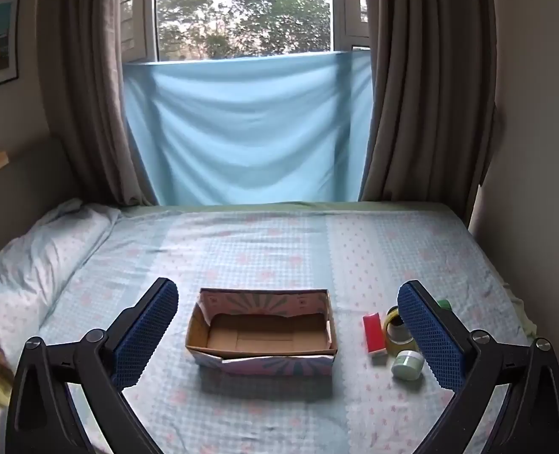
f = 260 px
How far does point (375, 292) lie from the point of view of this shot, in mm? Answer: It's roughly 700 mm from the lens.
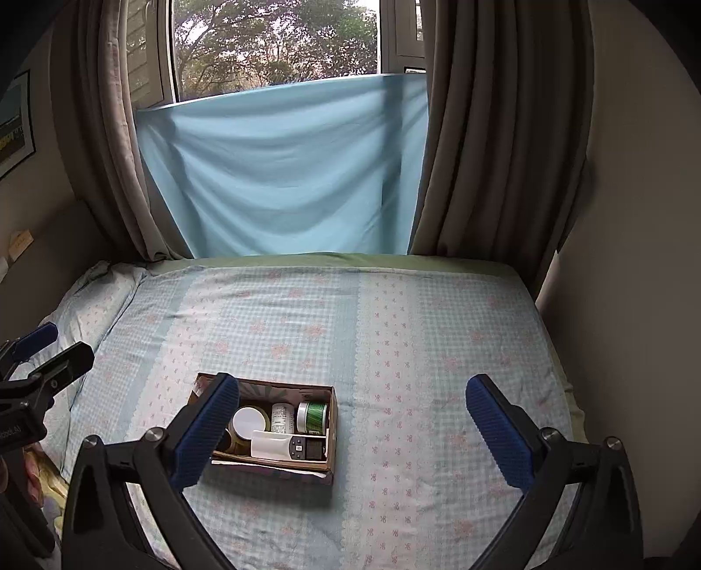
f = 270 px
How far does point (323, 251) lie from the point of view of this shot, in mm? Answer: It's roughly 1208 mm from the lens.
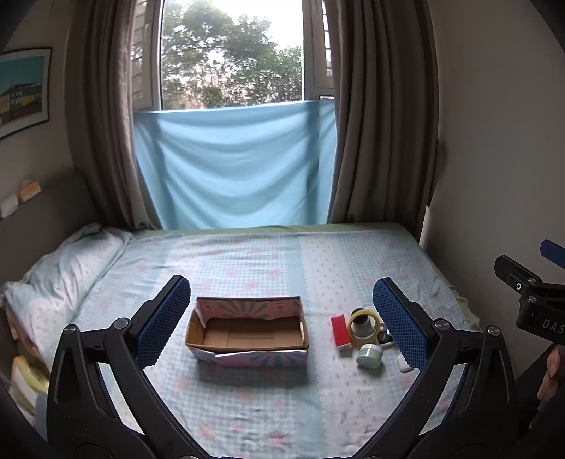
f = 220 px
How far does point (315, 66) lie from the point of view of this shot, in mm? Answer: It's roughly 965 mm from the lens.
